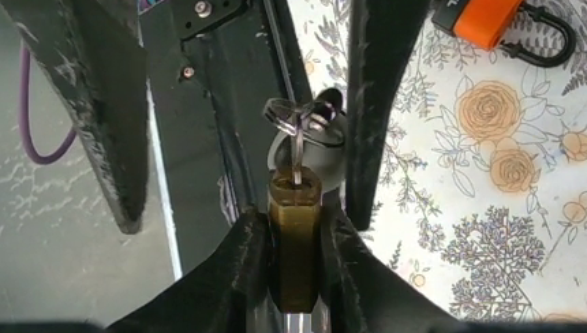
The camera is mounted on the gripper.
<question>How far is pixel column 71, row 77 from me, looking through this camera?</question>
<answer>0.128 m.</answer>
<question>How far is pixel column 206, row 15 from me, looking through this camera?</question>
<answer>0.489 m.</answer>
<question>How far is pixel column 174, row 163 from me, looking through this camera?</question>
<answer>0.487 m.</answer>
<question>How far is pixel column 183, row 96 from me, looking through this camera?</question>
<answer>0.494 m.</answer>
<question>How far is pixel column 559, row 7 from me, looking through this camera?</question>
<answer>0.361 m.</answer>
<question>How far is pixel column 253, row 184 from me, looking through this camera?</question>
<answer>0.449 m.</answer>
